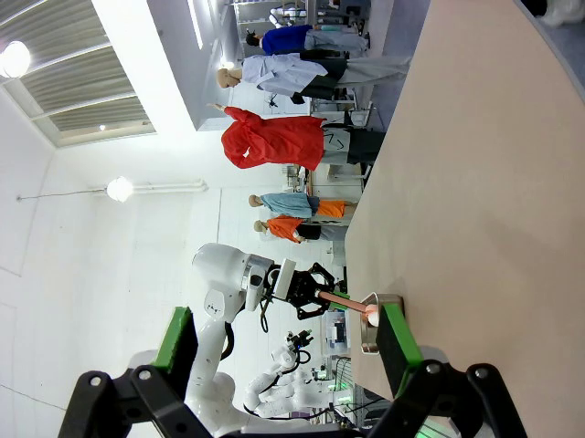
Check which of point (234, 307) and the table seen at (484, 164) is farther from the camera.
Point (234, 307).
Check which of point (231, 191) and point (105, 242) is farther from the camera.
Point (231, 191).
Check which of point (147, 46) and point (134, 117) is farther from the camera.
Point (134, 117).
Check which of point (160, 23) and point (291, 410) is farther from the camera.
Point (160, 23).
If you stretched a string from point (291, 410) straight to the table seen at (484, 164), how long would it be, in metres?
Around 2.0 meters.
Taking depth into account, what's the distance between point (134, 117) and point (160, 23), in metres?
Around 1.9 meters.
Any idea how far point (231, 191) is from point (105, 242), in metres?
Around 2.3 meters.
